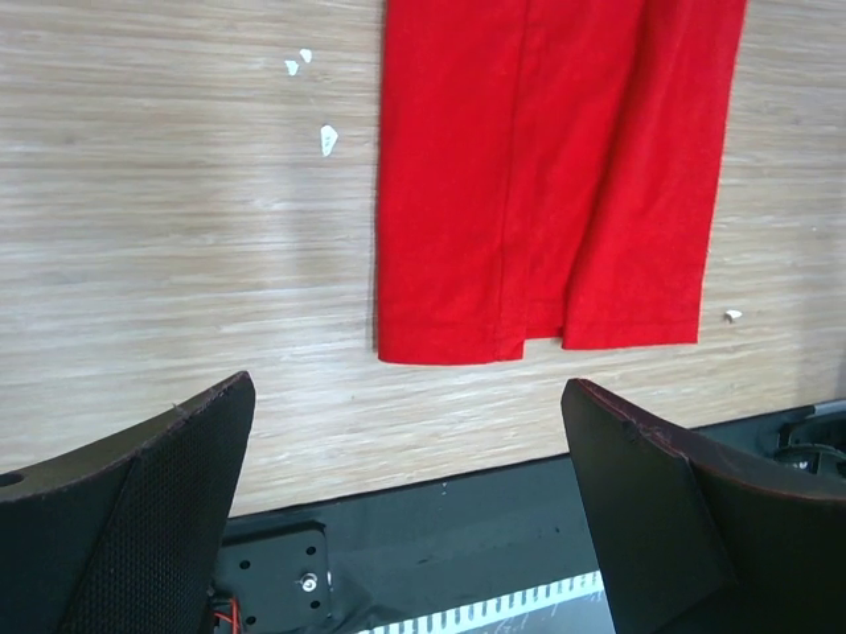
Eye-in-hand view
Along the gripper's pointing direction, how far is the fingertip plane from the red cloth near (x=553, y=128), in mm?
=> 223 mm
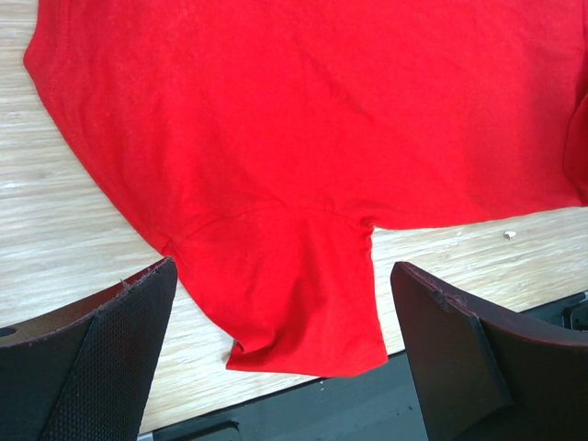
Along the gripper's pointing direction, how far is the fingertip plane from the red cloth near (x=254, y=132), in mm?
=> 181 mm
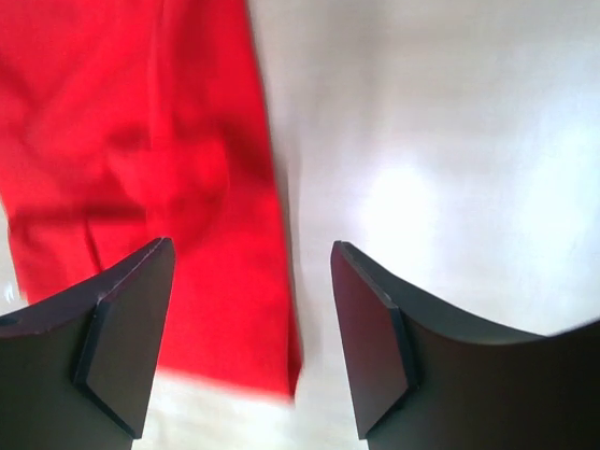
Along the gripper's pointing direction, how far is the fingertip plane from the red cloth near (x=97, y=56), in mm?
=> 164 mm
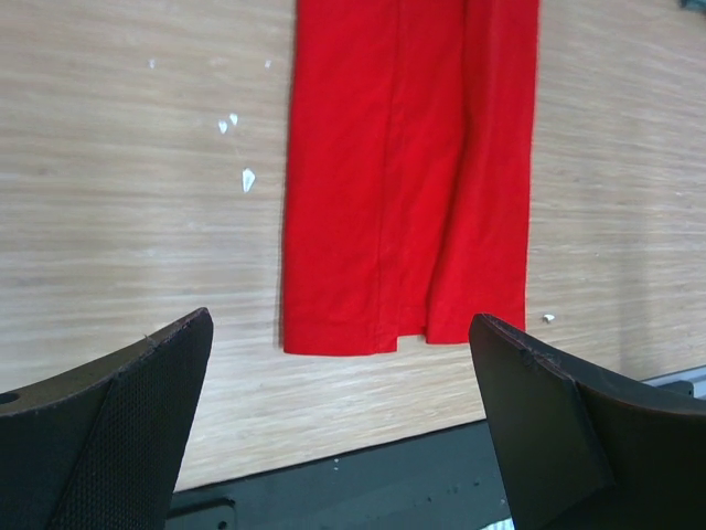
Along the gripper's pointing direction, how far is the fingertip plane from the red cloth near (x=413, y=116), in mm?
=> 262 mm
